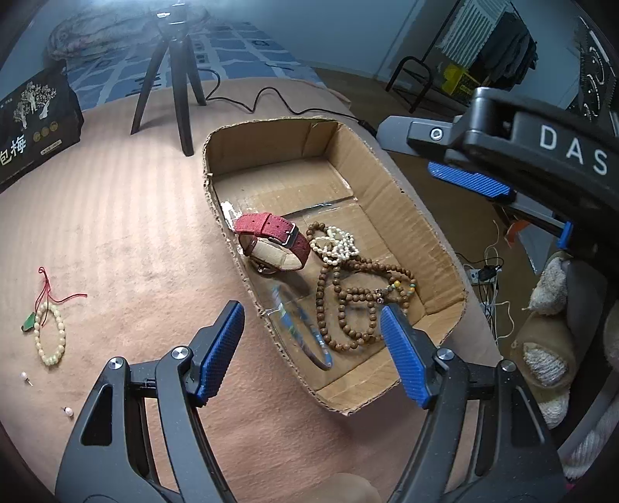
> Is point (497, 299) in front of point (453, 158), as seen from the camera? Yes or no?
no
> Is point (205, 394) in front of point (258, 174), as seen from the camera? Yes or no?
yes
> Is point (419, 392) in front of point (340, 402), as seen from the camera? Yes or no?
yes
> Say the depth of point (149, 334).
15.5 centimetres
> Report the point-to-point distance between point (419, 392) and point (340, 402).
9.5 centimetres
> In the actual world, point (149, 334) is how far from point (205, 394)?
13.8 centimetres
